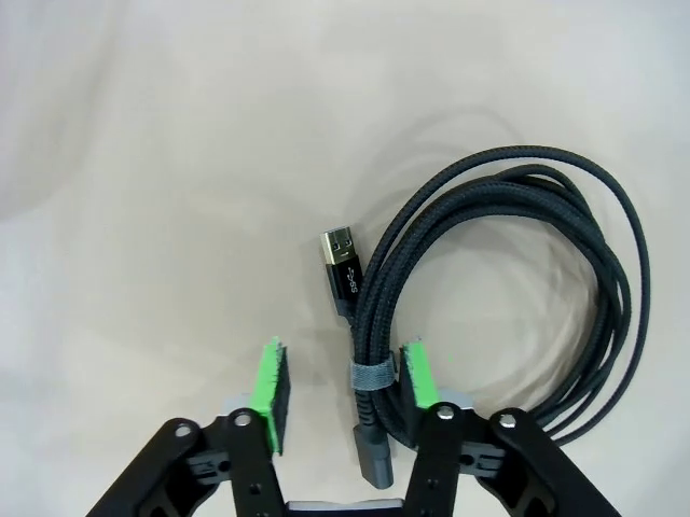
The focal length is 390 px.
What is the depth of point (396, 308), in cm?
16.0
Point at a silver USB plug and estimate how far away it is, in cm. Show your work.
Position in the image: (343, 264)
Opposite edges: (335, 229), (353, 312)
Size in pixels = sqrt((353 - 335)**2 + (312 - 229)**2) = 85 px
Physical size ~ 3.3 cm
Distance = focal length * physical size / size in pixels = 390 * 3.3 / 85 = 15.1 cm
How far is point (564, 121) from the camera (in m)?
0.15
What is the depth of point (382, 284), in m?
0.14
